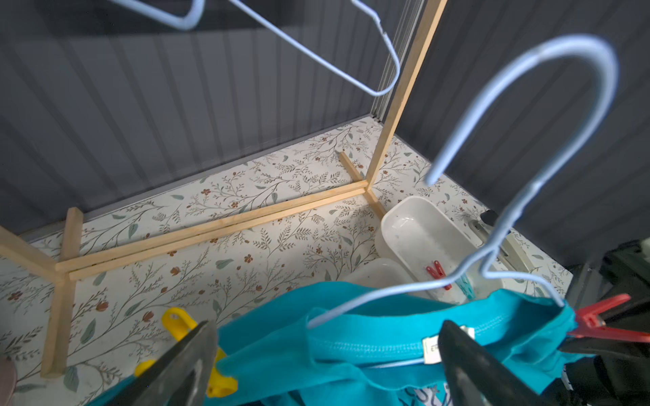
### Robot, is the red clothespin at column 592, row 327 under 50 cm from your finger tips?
Yes.

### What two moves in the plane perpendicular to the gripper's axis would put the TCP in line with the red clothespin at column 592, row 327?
Right: 21.4 cm and down: 7.8 cm.

